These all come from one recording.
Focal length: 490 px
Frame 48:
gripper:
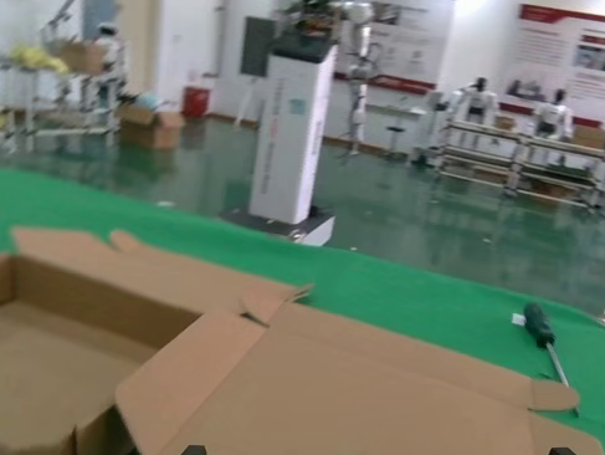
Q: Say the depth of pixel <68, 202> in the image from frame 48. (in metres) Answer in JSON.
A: {"estimate_m": 0.86}
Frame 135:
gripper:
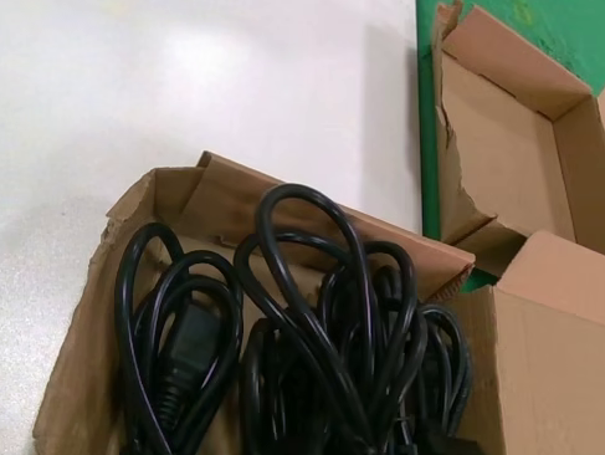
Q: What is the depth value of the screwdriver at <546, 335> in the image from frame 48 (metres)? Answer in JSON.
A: {"estimate_m": 0.60}
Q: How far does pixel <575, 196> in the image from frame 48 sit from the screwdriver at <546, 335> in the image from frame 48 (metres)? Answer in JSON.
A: {"estimate_m": 5.85}
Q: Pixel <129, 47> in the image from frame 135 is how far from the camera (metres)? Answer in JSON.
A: {"estimate_m": 0.32}
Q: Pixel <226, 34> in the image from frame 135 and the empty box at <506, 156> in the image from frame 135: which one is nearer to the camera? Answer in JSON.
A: {"estimate": "pixel <226, 34> in the image from frame 135"}
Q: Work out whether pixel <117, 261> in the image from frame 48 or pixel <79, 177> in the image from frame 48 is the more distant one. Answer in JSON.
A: {"estimate": "pixel <79, 177> in the image from frame 48"}
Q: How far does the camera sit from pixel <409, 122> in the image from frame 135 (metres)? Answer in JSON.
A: {"estimate_m": 0.42}
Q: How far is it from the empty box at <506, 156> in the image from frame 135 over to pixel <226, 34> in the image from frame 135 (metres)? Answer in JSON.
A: {"estimate_m": 0.28}
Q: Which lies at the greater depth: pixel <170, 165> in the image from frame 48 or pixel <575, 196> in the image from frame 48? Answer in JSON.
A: {"estimate": "pixel <575, 196> in the image from frame 48"}
